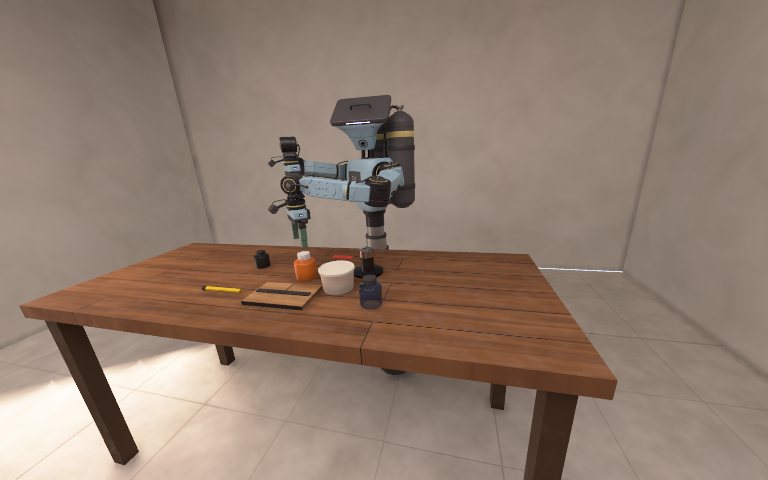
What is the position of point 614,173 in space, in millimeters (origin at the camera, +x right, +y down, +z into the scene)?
(2103, -607, 2501)

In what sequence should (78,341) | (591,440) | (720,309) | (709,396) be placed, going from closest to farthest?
(78,341), (591,440), (709,396), (720,309)

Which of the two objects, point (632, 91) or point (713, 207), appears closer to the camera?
point (713, 207)

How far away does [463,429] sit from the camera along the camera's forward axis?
127.9cm

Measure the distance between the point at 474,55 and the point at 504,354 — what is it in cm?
273.2

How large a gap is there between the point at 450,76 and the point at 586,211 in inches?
72.22

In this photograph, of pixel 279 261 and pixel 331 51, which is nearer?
pixel 279 261

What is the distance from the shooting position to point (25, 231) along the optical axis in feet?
7.037

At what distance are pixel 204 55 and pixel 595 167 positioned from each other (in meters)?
4.230

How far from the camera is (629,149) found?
2421mm

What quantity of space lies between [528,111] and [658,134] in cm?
103.5

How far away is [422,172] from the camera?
2.899m

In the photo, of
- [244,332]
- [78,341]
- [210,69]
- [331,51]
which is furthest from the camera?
[210,69]

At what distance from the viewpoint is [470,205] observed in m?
2.886

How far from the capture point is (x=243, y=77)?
9.976ft

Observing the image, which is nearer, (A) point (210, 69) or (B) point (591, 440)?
(B) point (591, 440)

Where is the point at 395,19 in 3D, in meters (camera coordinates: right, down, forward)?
(0.106, -2.040, 2.536)

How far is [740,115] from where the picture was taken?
163.4 cm

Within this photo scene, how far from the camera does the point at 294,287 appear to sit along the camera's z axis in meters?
0.959

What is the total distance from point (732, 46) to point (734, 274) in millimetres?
1403

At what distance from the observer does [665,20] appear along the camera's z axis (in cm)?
212.0

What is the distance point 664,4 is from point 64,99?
491.4 cm

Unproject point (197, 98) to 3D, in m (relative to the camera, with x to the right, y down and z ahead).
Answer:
(-2.210, -1.677, 3.249)
